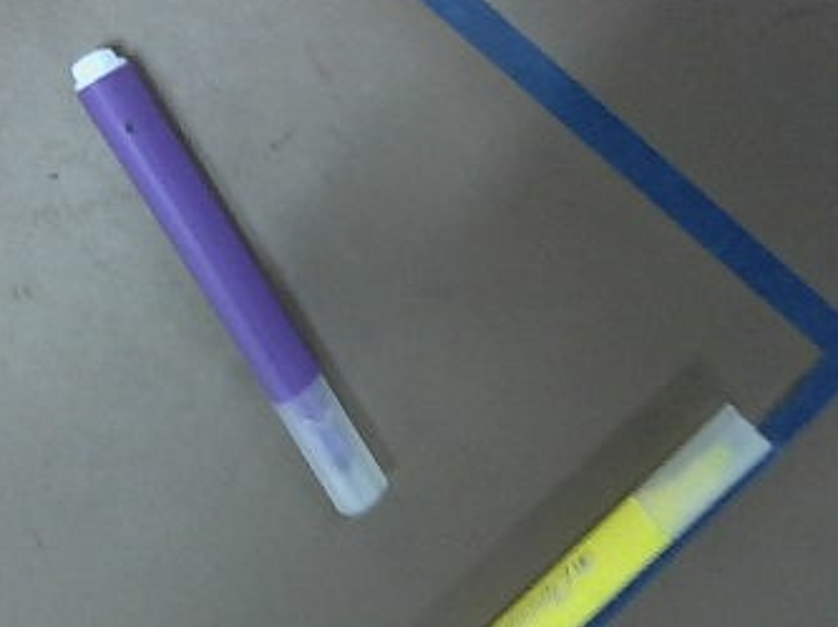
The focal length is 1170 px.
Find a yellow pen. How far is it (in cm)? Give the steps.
Location: (580, 608)
Endpoints: (552, 568), (597, 616)
Size in pixels = √((597 - 552)² + (616 - 568)²) = 66 px
Real size ≈ 1.7 cm
Depth = focal length · real size / size in pixels = 1170 · 1.7 / 66 = 30.1 cm
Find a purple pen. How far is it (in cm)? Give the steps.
Location: (227, 303)
Endpoints: (91, 53), (375, 505)
Size in pixels = √((375 - 91)² + (505 - 53)²) = 534 px
Real size ≈ 13.7 cm
Depth = focal length · real size / size in pixels = 1170 · 13.7 / 534 = 30.0 cm
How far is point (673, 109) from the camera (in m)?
0.289
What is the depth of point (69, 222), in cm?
30.3
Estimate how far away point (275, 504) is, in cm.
32.0
